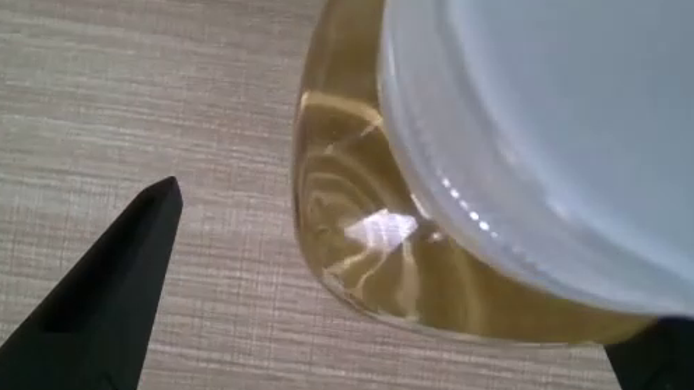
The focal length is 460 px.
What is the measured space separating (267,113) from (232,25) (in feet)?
0.154

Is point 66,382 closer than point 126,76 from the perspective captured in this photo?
Yes

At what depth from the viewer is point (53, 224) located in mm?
204

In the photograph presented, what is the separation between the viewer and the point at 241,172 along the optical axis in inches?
8.27

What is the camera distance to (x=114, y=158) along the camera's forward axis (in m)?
0.209

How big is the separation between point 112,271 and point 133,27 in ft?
0.580

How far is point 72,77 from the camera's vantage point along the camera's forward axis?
0.213m

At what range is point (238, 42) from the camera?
8.57 inches

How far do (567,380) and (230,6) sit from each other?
0.235m

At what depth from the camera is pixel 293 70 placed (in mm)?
218

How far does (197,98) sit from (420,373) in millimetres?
164

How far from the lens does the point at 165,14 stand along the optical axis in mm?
219

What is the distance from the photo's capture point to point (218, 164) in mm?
210

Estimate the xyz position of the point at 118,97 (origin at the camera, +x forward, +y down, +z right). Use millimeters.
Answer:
(213, -47, -110)

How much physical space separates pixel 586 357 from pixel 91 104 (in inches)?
10.20

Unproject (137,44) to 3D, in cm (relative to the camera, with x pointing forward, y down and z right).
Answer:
(21.6, -7.3, -10.1)

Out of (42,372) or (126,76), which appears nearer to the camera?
(42,372)

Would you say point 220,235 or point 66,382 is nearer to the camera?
point 66,382

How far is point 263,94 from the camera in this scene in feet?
0.705

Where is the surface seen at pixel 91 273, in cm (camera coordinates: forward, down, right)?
(8.1, 1.5, -4.7)

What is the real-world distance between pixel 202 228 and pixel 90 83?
0.090 metres
